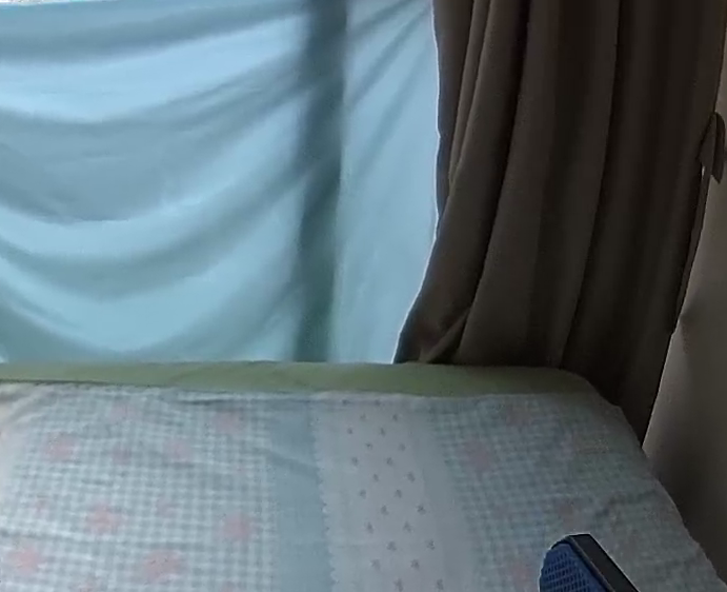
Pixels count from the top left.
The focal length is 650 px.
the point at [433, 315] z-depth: 112.6 cm
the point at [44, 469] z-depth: 79.2 cm
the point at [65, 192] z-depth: 110.4 cm
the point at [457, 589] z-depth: 69.8 cm
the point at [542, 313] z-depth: 112.8 cm
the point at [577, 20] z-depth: 87.7 cm
